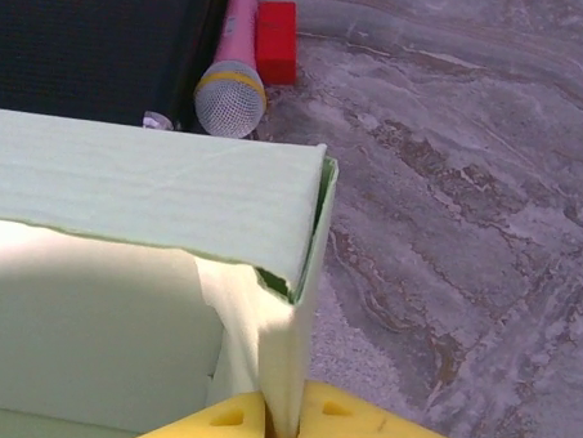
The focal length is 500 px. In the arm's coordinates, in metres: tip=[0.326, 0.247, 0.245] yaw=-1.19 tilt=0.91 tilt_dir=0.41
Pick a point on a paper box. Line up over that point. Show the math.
Paper box: at (76, 284)
Going straight down, the gripper lands at: (280, 413)
Gap right in the picture ≈ -0.060 m
Gap up in the picture ≈ 0.040 m
Picture right, in the arm's axes = (cos(yaw), sin(yaw)) = (cos(-1.19), sin(-1.19)) = (0.372, -0.928)
Picture up, in the arm's axes = (-sin(yaw), cos(yaw)) = (0.928, 0.372)
Move = gap right × picture right + gap up × picture up = -0.060 × (0.372, -0.928) + 0.040 × (0.928, 0.372) = (0.015, 0.071) m
Target = tip + move = (0.326, 0.247) + (0.015, 0.071) = (0.341, 0.318) m
Distance to move = √(0.015² + 0.071²) = 0.073 m
Already lined up (within 0.02 m)? 0.073 ≥ 0.02, so no
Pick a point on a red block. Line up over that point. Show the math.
Red block: at (277, 16)
Going straight down, the gripper lands at: (280, 413)
Gap right in the picture ≈ -0.003 m
Gap up in the picture ≈ 0.313 m
Picture right, in the arm's axes = (cos(yaw), sin(yaw)) = (cos(-1.19), sin(-1.19)) = (0.372, -0.928)
Picture up, in the arm's axes = (-sin(yaw), cos(yaw)) = (0.928, 0.372)
Move = gap right × picture right + gap up × picture up = -0.003 × (0.372, -0.928) + 0.313 × (0.928, 0.372) = (0.289, 0.119) m
Target = tip + move = (0.326, 0.247) + (0.289, 0.119) = (0.615, 0.366) m
Distance to move = √(0.289² + 0.119²) = 0.313 m
Already lined up (within 0.02 m)? 0.313 ≥ 0.02, so no
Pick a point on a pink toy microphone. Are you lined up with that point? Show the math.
Pink toy microphone: at (231, 101)
Going straight down, the gripper lands at: (280, 413)
Gap right in the picture ≈ -0.036 m
Gap up in the picture ≈ 0.219 m
Picture right, in the arm's axes = (cos(yaw), sin(yaw)) = (cos(-1.19), sin(-1.19)) = (0.372, -0.928)
Picture up, in the arm's axes = (-sin(yaw), cos(yaw)) = (0.928, 0.372)
Move = gap right × picture right + gap up × picture up = -0.036 × (0.372, -0.928) + 0.219 × (0.928, 0.372) = (0.190, 0.115) m
Target = tip + move = (0.326, 0.247) + (0.190, 0.115) = (0.516, 0.362) m
Distance to move = √(0.190² + 0.115²) = 0.222 m
Lined up (within 0.02 m)? 0.222 ≥ 0.02, so no
